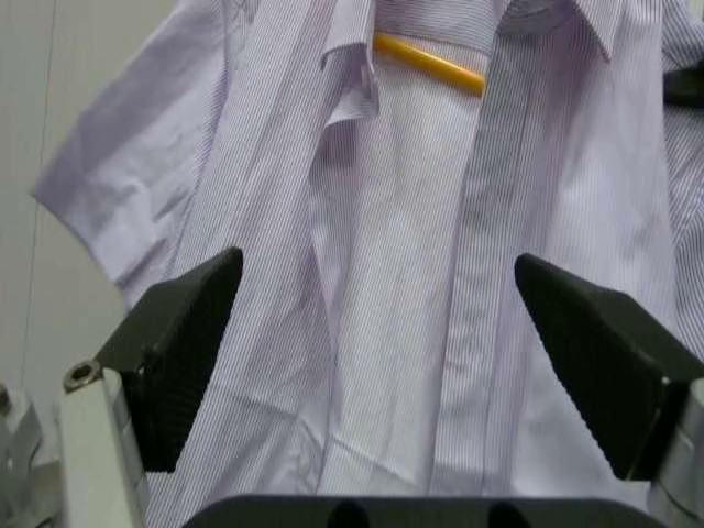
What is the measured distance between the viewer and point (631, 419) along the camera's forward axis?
0.261 ft
